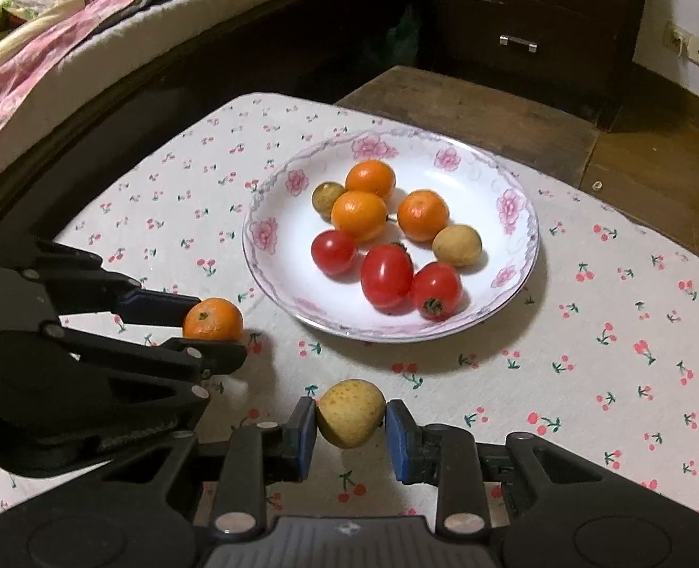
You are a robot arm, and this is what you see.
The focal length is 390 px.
Guess how far the surface at (x=650, y=381) is from the lens.
[A] 34.3 centimetres
[B] 18.2 centimetres
B

Guess how far the surface at (x=635, y=551) is from the lens.
[A] 5.4 centimetres
[B] 3.7 centimetres
B

Guess how far the surface at (x=403, y=361) is from the lens.
[A] 42.3 centimetres
[B] 21.4 centimetres
B

Guess how far the surface at (x=363, y=117) is from the lens.
[A] 36.3 centimetres
[B] 24.6 centimetres
[C] 79.2 centimetres
[D] 53.6 centimetres
A

Guess how far the surface at (x=268, y=244) is from the lens.
[A] 13.9 centimetres
[B] 77.9 centimetres
[C] 43.9 centimetres
[D] 24.7 centimetres
D

Guess how far the surface at (x=595, y=439) is from the lens.
[A] 17.0 centimetres
[B] 26.8 centimetres
[C] 42.3 centimetres
[D] 10.8 centimetres
A

